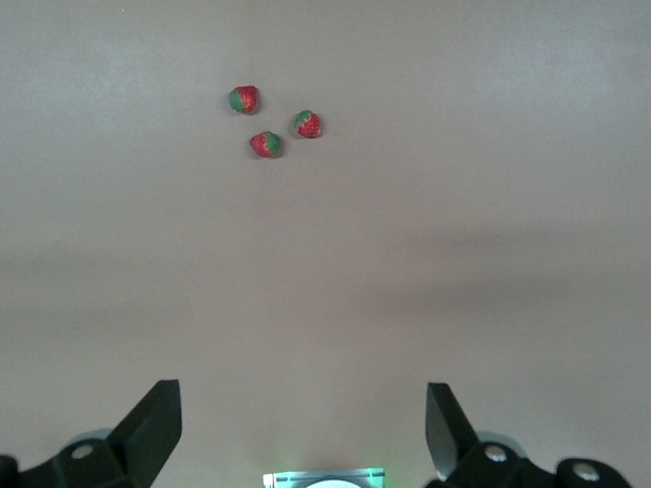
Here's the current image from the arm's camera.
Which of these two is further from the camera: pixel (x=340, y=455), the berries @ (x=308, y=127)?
pixel (x=340, y=455)
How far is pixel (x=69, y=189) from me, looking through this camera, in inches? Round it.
22
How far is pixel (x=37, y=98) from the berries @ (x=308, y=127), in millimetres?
339
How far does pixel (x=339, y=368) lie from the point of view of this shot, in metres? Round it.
0.63
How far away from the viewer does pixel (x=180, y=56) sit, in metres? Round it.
0.52
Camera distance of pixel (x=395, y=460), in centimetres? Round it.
68
